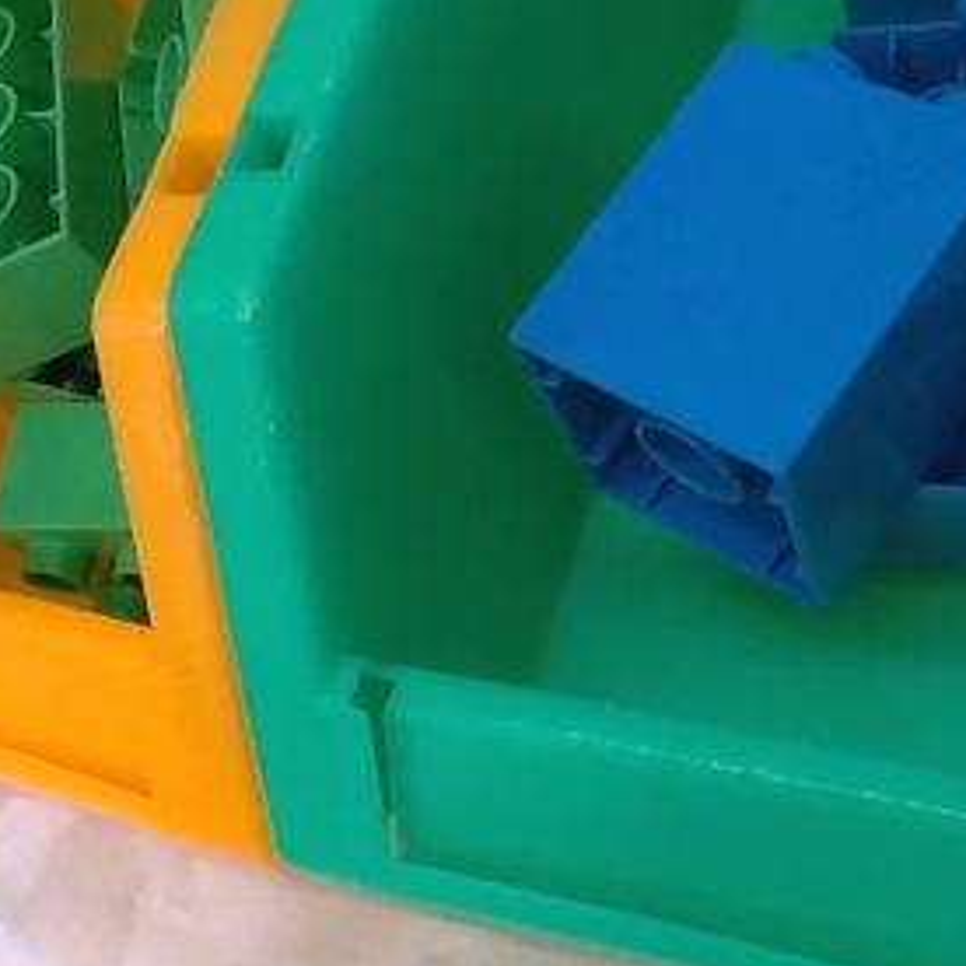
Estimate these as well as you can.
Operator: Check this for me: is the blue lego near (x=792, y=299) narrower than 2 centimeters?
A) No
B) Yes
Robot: A)
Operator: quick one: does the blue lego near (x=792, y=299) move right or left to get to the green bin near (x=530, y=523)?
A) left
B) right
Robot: A)
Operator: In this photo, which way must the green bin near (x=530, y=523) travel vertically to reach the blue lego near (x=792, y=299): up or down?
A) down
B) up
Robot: B)
